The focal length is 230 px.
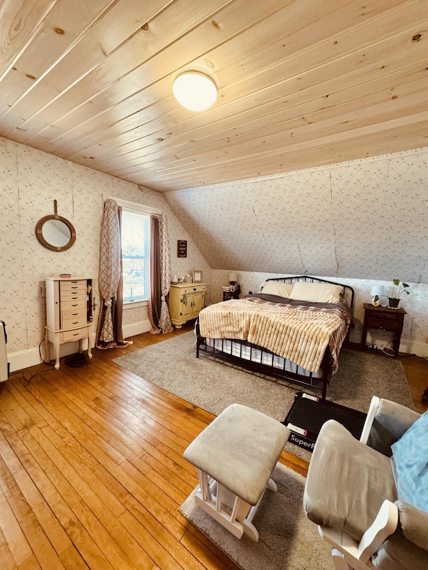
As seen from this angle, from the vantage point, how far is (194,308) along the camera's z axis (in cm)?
481

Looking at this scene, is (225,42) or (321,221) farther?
(321,221)

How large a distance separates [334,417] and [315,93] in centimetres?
256

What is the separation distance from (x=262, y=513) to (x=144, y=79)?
2.73 meters

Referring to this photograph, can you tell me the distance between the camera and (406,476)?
101cm

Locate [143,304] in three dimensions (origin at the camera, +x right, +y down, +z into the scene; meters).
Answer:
(-1.30, 0.36, 4.16)

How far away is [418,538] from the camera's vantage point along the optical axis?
71 cm

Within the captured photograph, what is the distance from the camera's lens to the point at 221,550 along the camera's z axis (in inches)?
45.4

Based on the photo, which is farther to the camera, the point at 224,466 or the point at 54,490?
the point at 54,490

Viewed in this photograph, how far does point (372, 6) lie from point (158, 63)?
105 centimetres

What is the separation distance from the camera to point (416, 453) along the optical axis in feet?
3.40

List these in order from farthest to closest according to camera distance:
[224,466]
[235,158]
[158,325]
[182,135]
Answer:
[158,325] > [235,158] > [182,135] > [224,466]

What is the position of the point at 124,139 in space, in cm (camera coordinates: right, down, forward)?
(-88, -144, 224)

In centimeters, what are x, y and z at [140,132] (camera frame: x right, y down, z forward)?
(-68, -141, 209)

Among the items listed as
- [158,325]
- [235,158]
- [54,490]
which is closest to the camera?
[54,490]

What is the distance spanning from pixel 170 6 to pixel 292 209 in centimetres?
269

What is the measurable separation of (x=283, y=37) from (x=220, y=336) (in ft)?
8.53

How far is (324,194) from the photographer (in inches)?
115

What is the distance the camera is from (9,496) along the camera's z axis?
1.37 m

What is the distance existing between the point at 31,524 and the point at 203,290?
406 cm

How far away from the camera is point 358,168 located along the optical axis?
99.5 inches

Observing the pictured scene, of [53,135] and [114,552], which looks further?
[53,135]

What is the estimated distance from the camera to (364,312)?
12.6 feet
